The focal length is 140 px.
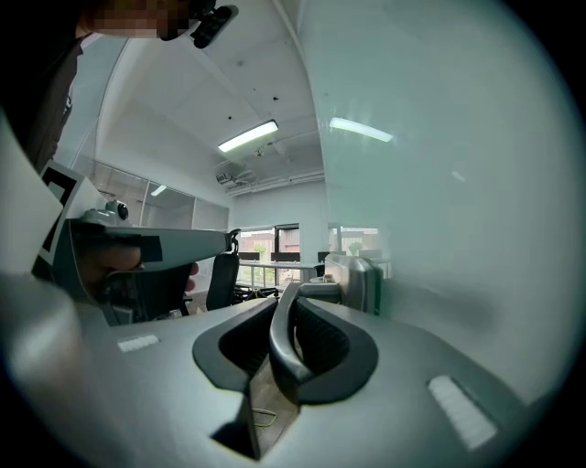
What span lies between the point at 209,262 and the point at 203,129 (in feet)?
11.33

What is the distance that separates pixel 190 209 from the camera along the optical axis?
10.069ft

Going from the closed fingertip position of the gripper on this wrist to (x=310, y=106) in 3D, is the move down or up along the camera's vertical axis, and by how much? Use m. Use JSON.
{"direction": "up", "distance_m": 2.440}

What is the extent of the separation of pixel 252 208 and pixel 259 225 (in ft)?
2.02

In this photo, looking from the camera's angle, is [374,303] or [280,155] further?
[280,155]

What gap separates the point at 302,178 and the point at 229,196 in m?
2.52

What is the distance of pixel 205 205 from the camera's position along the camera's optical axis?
3477mm

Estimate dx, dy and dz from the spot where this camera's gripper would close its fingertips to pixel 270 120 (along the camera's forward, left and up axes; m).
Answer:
(1.663, 0.289, 1.768)

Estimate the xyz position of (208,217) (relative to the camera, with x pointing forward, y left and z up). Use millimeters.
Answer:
(3554, 2288, 426)

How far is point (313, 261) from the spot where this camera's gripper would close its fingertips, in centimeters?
333.3

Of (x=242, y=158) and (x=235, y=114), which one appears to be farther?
(x=242, y=158)

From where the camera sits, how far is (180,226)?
2.82 meters

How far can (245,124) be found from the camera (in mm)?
2585

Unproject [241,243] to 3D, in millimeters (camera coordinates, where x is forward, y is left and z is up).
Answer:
(4440, 1613, -377)

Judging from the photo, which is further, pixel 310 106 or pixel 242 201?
pixel 242 201

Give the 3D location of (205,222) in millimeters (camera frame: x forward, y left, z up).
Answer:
(3459, 2312, 265)

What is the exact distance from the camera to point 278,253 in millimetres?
3714

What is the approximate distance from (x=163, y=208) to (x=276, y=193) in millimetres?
2940

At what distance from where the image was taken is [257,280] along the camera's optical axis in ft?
12.41

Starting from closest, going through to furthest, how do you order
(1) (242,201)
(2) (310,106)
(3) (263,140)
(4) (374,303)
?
(4) (374,303), (2) (310,106), (3) (263,140), (1) (242,201)

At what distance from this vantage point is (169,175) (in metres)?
2.50

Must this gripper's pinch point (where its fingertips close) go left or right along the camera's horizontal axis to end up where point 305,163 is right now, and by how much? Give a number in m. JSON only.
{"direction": "right", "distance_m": 0.427}

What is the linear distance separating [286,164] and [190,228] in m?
3.10

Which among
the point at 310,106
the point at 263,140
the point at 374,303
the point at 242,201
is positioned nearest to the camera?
the point at 374,303

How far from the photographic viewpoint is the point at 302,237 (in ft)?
11.60

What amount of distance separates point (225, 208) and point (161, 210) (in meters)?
1.96

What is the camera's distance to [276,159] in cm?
383.4
